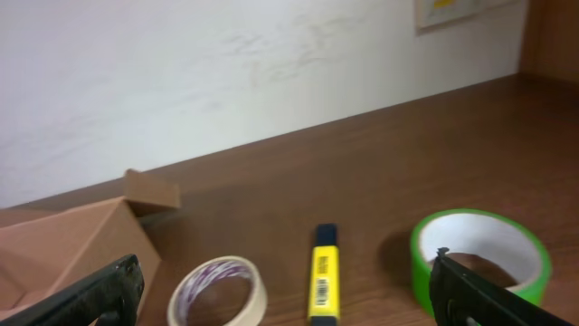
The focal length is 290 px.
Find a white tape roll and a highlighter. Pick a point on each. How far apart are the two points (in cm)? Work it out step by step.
White tape roll: at (228, 266), depth ≈ 31.4 cm
Highlighter: at (324, 283), depth ≈ 26.7 cm
Difference across the image ≈ 9.7 cm
Depth difference = 31.4 - 26.7 = 4.7 cm
Straight-line distance = √(difference across the image² + depth difference²) = √(9.7² + 4.7²) = 10.8 cm
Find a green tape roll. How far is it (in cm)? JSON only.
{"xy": [473, 231], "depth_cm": 25.7}
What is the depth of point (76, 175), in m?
0.627
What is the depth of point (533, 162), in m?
0.366
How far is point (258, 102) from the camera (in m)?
0.597
